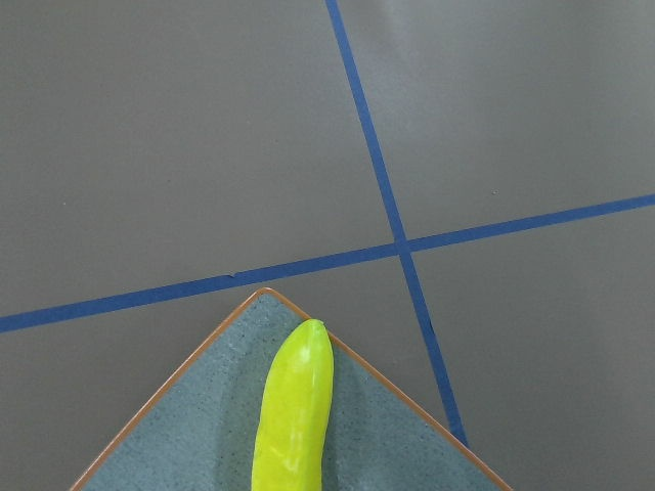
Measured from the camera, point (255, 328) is 275 mm away.
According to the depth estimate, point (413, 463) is 285 mm from the camera.
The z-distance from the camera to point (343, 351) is 286 mm.
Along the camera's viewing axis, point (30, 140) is 338 mm out.
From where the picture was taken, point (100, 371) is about 307 mm away.
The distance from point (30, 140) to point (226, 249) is 159 mm.
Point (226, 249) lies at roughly 347 mm from the camera.
